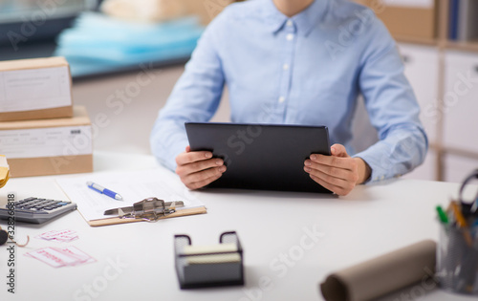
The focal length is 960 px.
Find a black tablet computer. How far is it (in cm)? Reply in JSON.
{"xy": [261, 153], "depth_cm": 180.6}
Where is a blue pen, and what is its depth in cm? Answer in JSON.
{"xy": [104, 190], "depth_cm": 186.2}
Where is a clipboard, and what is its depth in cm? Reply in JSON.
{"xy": [145, 212], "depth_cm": 175.7}
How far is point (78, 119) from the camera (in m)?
2.026
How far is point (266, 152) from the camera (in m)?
1.801
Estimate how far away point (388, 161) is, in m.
1.945
